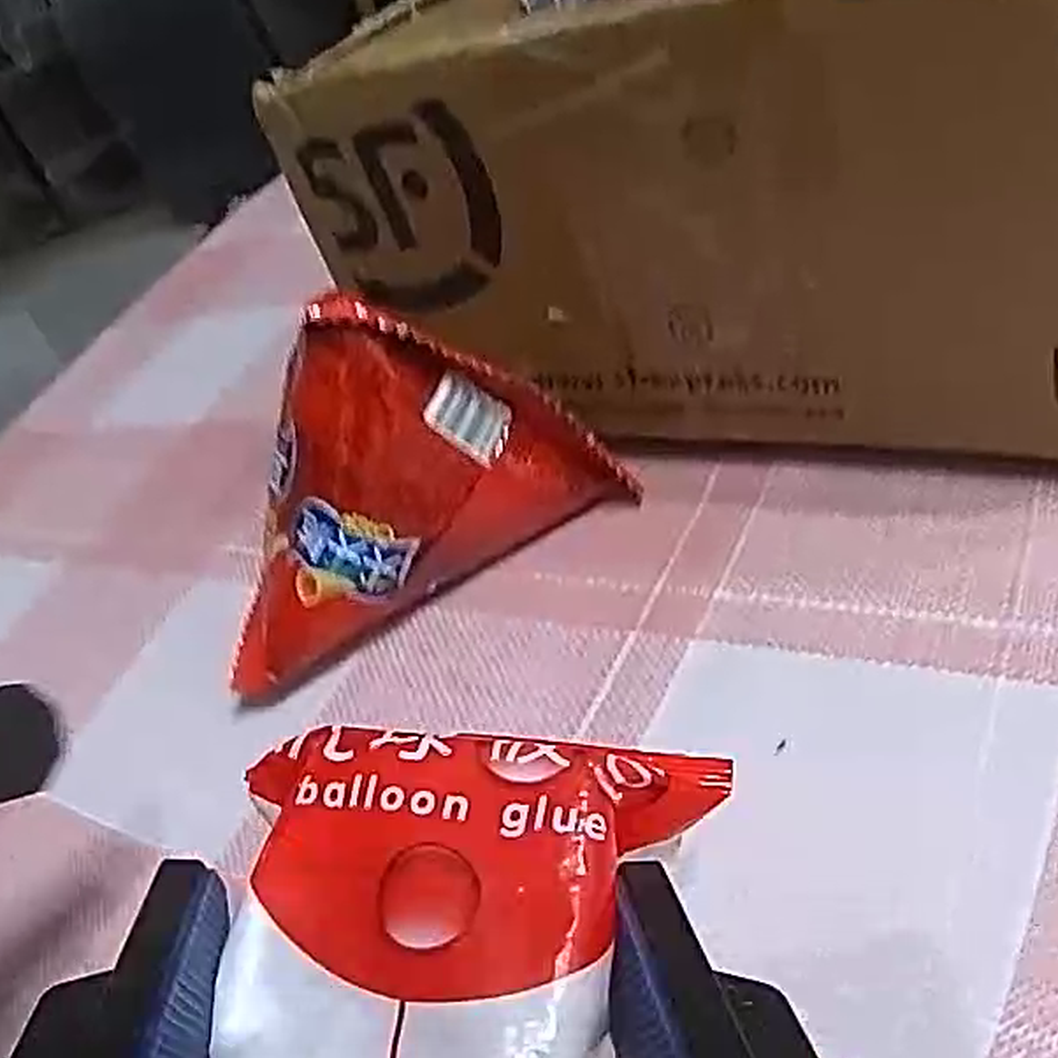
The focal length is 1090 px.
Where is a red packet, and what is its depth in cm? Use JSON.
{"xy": [422, 464], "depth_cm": 24.8}
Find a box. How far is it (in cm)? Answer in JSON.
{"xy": [909, 218], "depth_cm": 18.2}
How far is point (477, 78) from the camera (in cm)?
21.2
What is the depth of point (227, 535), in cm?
34.4
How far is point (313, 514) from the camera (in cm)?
25.0
